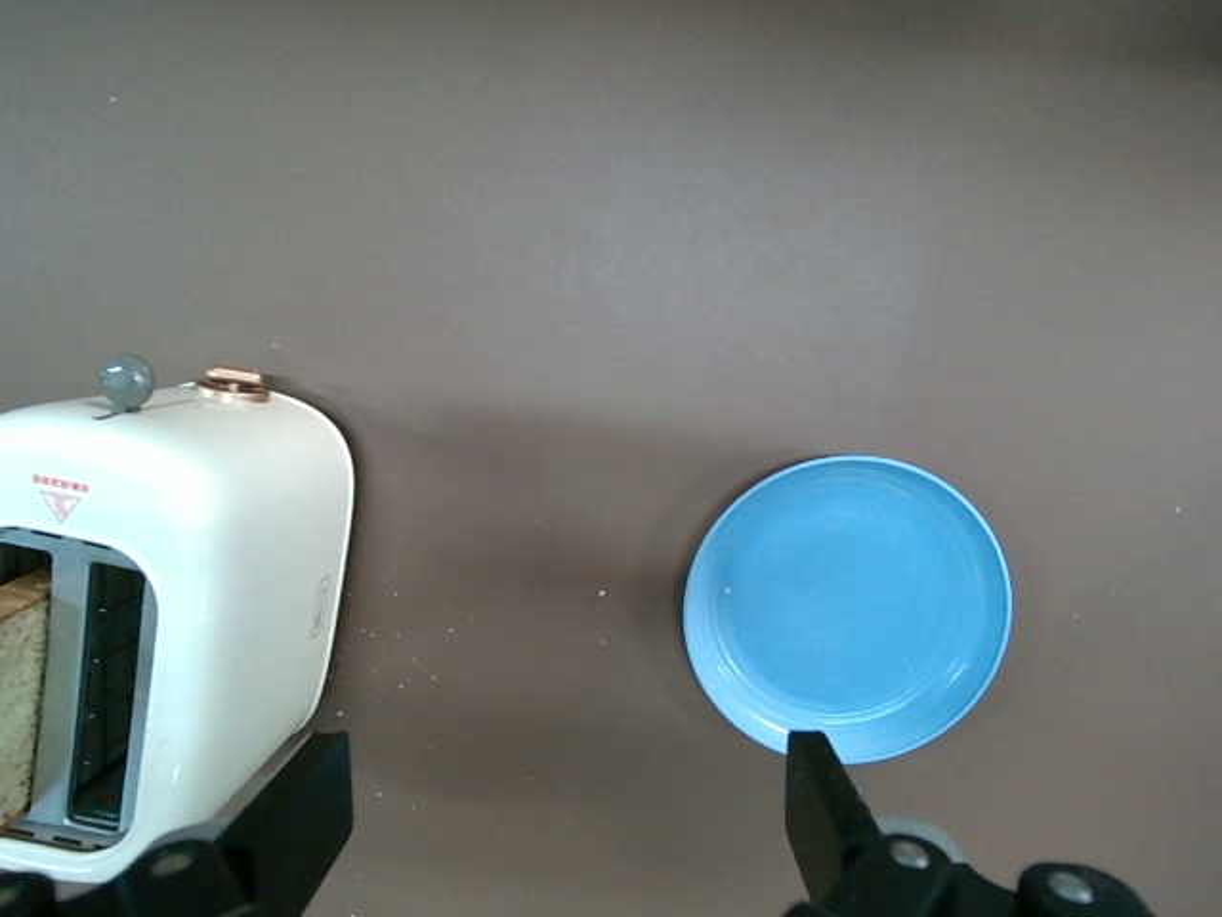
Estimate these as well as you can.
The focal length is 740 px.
Q1. Edge to edge, how wide is the blue plate?
A1. 0.20 meters.

Q2. please estimate depth for the blue plate
A2. 0.47 meters.

Q3. Estimate the real-world distance between the toaster seen at column 184, row 516 and the blue plate seen at column 846, row 602.
A3. 0.37 meters.

Q4. For this image, determine the depth of the bread slice.
A4. 0.32 meters.

